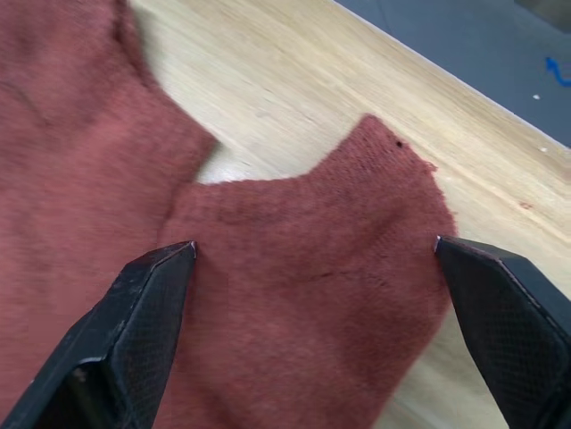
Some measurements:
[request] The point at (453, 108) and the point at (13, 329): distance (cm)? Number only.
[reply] 16
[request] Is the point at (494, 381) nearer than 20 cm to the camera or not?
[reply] yes
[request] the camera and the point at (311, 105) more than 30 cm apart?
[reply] no
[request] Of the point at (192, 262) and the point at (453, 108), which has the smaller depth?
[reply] point at (192, 262)
